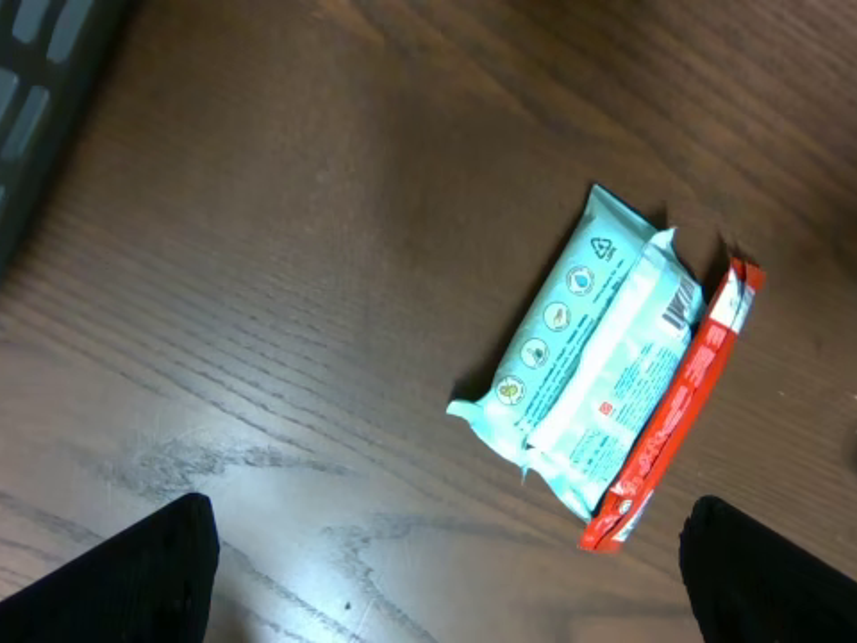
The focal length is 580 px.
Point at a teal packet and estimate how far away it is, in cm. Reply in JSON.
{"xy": [586, 372], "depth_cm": 25.3}
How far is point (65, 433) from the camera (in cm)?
25.3
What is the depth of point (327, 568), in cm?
27.4
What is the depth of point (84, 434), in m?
0.254
